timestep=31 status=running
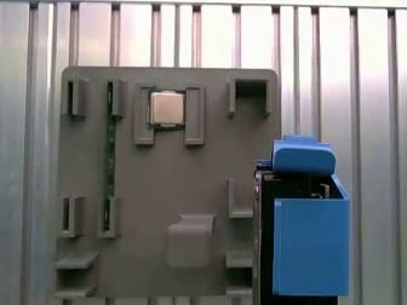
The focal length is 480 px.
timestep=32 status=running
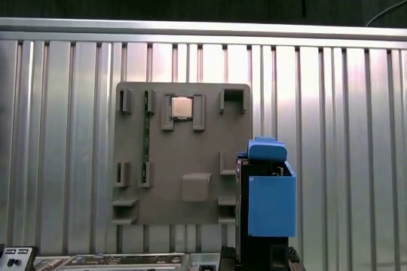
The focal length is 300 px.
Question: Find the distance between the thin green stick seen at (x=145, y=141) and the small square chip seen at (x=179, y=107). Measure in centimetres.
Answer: 7.3 cm

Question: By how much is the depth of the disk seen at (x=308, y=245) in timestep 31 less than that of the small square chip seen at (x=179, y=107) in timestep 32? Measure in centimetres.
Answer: 33.0 cm

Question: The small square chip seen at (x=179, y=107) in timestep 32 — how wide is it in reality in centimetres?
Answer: 3.1 cm

